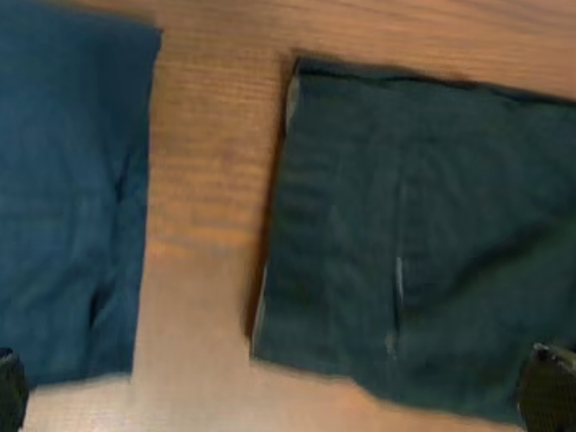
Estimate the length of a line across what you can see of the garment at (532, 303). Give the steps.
Physical span ≈ 25.1 cm
Edges: (514, 421), (564, 100)
Span in the image = √((564 − 514)² + (421 − 100)²) = 325 px
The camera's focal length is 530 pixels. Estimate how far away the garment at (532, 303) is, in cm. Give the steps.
Depth = focal length × physical span / span in the image = 530 × 25.1 / 325 = 40.9 cm
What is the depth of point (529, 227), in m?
0.409
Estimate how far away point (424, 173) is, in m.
0.390
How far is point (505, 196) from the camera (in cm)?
40.7
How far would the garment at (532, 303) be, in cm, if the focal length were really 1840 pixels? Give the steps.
Depth = focal length × physical span / span in the image = 1840 × 25.1 / 325 = 142.1 cm
